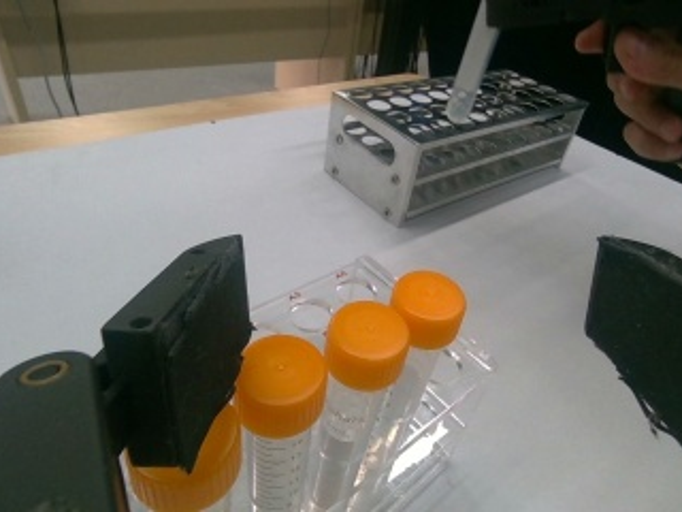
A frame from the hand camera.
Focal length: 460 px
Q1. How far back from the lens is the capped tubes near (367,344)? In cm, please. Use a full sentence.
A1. In camera coordinates, the capped tubes near (367,344) has a depth of 11.0 cm.

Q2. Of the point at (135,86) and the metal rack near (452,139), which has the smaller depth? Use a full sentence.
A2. The point at (135,86) and the metal rack near (452,139) differ in depth, and the closer of them is the metal rack near (452,139).

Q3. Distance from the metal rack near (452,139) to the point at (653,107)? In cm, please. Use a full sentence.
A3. The estimated distance from the metal rack near (452,139) to the point at (653,107) is 13.1 cm.

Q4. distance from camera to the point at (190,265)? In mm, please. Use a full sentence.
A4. Along the camera's viewing axis, the point at (190,265) is 82 mm out.

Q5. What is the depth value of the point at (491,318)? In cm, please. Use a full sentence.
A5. In camera coordinates, the point at (491,318) has a depth of 29.6 cm.

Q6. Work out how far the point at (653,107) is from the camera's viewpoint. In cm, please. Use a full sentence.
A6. Seen from the camera, the point at (653,107) lies at a depth of 24.5 cm.

